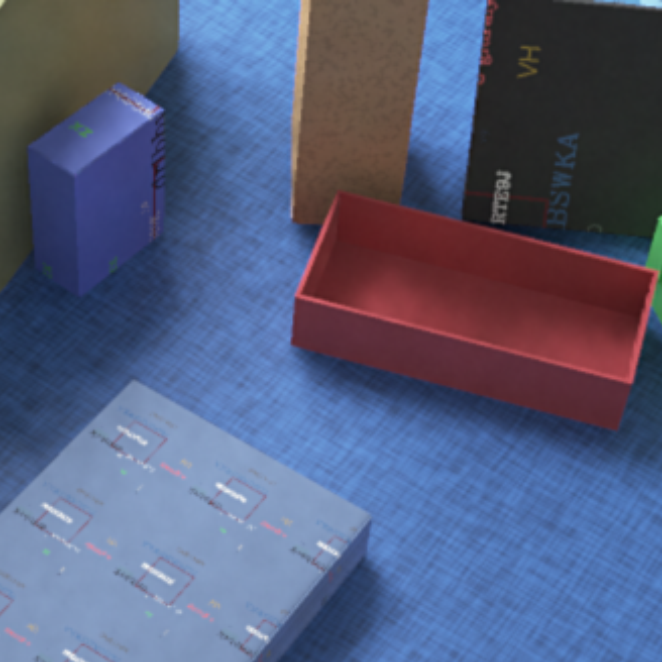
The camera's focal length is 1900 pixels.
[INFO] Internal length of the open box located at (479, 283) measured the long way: 5.9 inches
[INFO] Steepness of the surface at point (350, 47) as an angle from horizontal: 90 deg
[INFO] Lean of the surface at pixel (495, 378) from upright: 0 deg
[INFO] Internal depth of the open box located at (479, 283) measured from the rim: 1.2 inches
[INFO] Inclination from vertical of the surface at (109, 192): 0 deg
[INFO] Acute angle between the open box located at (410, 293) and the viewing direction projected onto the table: 79 deg
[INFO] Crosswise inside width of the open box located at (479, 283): 2.7 inches
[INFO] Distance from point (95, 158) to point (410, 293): 6.4 inches
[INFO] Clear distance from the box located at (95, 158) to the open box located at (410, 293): 3.0 inches
